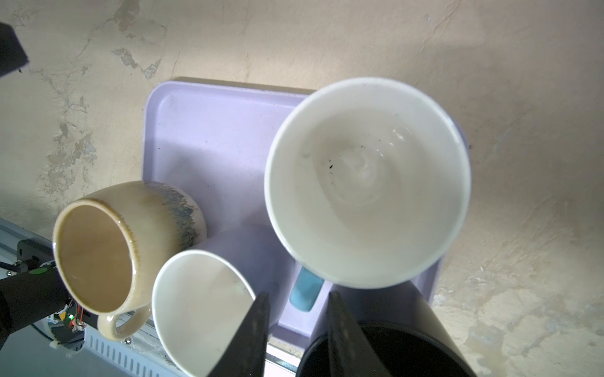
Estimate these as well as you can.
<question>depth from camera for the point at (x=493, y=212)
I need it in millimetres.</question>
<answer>167</answer>
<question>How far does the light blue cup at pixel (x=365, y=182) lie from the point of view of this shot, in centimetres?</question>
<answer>17.6</answer>
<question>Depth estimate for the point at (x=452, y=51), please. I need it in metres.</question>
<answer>0.165</answer>
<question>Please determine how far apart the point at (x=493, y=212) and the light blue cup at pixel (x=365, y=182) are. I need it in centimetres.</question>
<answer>10.0</answer>
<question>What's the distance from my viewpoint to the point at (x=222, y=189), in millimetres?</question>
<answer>227</answer>
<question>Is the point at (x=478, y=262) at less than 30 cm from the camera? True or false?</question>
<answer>True.</answer>
